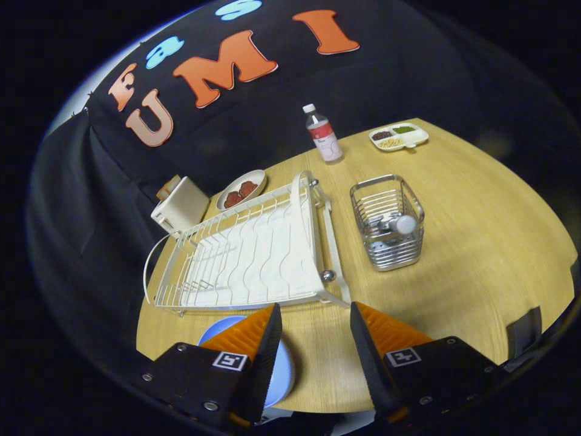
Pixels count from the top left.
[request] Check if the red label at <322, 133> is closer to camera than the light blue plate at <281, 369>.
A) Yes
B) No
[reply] B)
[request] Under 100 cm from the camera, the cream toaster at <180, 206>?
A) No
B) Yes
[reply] B)
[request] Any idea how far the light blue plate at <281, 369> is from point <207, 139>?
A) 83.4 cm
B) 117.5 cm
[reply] A)
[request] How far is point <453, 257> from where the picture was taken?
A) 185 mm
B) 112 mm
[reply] A)
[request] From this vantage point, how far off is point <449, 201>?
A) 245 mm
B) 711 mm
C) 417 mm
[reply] A)
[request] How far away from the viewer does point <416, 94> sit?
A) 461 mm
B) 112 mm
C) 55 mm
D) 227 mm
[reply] A)
